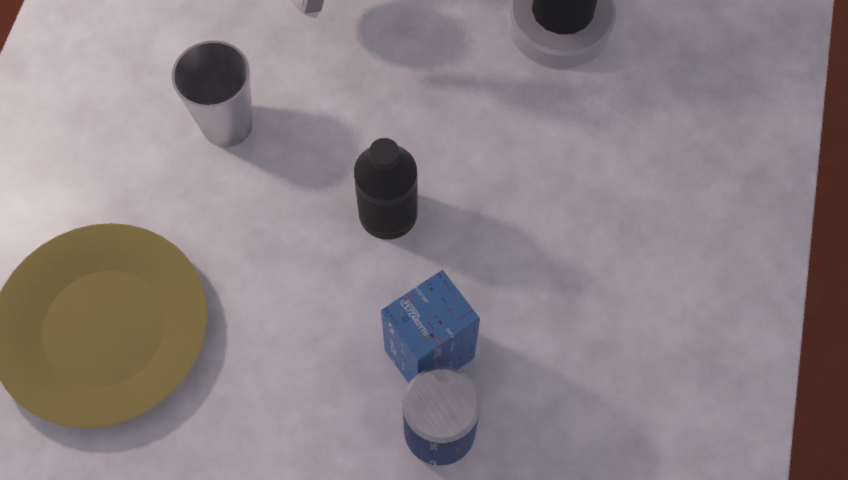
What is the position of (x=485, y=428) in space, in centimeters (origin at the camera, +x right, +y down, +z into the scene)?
(6.4, 19.5, 114.1)

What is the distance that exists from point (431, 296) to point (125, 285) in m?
0.359

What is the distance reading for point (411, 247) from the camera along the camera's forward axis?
1222 mm

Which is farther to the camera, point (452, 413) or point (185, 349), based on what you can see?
point (185, 349)

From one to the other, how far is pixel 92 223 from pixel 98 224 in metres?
0.030

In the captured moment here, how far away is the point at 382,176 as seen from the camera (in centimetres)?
111.7

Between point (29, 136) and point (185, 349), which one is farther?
point (29, 136)

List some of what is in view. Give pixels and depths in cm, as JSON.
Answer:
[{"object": "cup", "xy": [216, 84], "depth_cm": 125.6}, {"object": "can", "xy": [440, 415], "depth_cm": 103.4}]

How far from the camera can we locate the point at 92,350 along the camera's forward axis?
1.169 meters

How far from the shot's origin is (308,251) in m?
1.219

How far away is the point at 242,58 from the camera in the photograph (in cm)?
119.1

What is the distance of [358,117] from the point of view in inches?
50.68

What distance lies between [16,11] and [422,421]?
1.419 m

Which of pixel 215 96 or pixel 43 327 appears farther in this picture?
pixel 215 96

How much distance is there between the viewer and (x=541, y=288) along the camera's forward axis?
3.946ft

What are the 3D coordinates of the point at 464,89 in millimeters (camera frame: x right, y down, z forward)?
(48, -178, 1303)

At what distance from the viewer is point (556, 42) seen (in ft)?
4.226

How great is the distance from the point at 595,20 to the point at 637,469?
52.5cm
